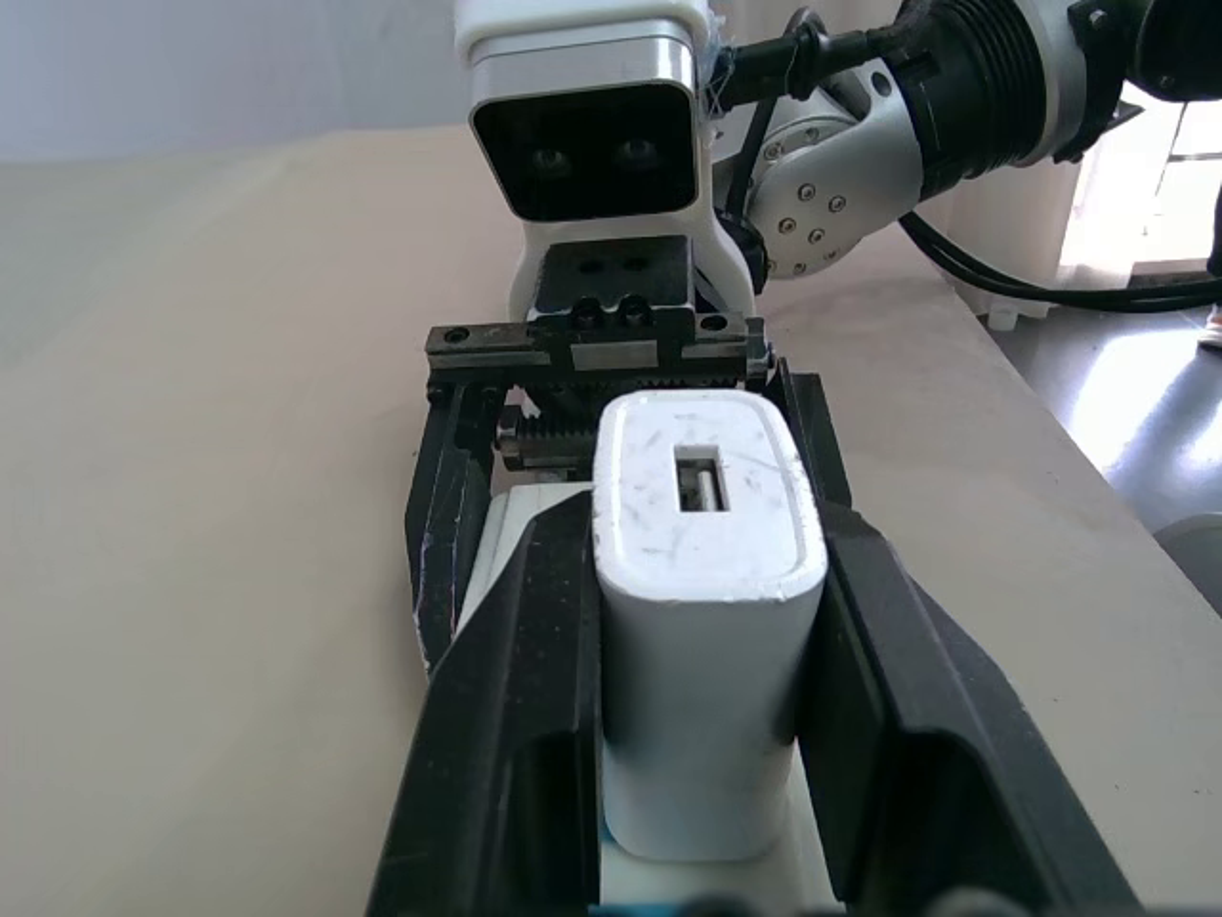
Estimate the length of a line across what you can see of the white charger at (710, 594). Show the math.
Real size ≈ 5.7 cm
Edge pixels: (710, 390), (710, 860)
Apparent size = 860 - 390 = 470 px
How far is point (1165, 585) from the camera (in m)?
0.177
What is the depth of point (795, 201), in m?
0.232
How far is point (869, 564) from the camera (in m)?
0.074
